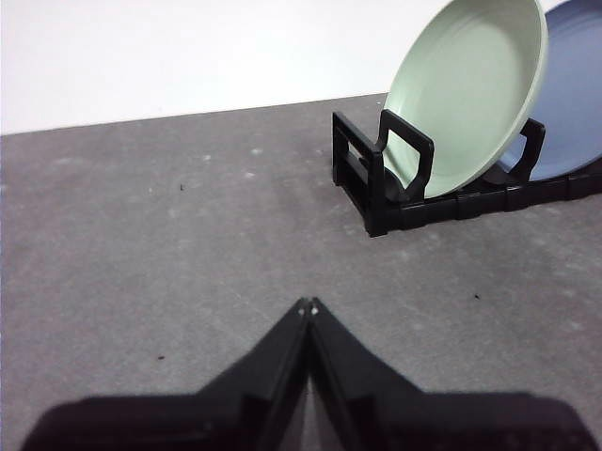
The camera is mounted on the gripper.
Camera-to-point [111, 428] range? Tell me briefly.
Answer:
It's roughly 52 mm from the lens.
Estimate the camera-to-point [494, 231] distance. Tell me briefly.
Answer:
Depth: 372 mm.
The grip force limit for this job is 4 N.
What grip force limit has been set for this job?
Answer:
The grip force limit is 4 N.
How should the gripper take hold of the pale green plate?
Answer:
Pinch its rim gently and lift upward.
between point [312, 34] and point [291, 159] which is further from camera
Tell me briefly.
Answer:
I think point [312, 34].
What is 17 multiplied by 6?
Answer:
17 multiplied by 6 is 102.
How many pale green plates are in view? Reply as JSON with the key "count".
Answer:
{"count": 1}
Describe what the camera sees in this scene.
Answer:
A black rack stands on a dark grey surface at the upper right, holding plates upright. A pale wall or backdrop runs along the top, and the dark tips of the gripper show at the bottom. Most of the surface is bare apart from a few small specks.
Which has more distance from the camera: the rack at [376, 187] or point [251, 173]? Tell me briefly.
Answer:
Point [251, 173] is deeper.
